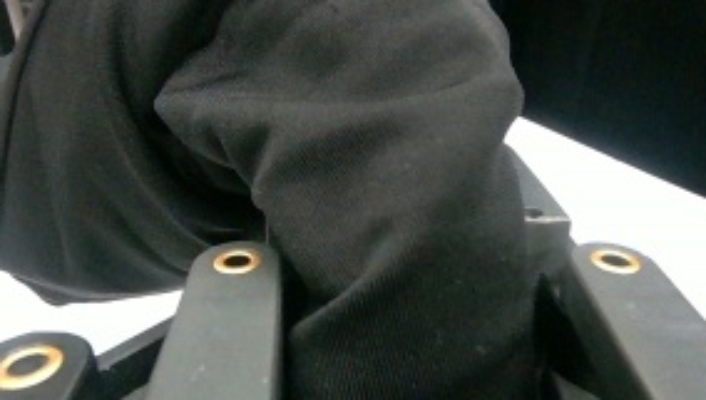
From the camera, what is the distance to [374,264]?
2.82 inches

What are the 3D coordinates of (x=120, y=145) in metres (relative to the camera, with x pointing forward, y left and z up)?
(0.102, 0.044, 0.010)

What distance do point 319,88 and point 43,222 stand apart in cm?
8.2

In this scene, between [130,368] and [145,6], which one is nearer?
[130,368]

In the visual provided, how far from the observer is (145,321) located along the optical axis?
0.31 meters

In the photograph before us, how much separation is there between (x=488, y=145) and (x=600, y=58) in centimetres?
126.2

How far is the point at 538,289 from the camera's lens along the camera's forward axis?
84 mm

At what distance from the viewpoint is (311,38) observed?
8.4cm

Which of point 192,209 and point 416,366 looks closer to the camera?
point 416,366

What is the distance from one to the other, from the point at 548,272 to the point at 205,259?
0.05m

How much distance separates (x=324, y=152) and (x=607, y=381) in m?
0.05

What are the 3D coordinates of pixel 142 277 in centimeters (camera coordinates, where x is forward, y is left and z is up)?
(12.9, 5.0, -1.8)

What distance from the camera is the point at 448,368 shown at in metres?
0.07

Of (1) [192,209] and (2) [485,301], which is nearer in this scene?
(2) [485,301]

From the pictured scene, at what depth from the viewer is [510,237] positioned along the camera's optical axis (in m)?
0.08

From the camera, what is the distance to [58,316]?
1.034ft

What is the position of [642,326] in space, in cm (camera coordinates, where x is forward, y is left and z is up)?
(6.2, -3.4, -1.5)

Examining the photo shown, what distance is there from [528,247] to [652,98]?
1.18 meters

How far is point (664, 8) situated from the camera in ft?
3.37

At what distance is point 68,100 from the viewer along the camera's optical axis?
0.346 ft
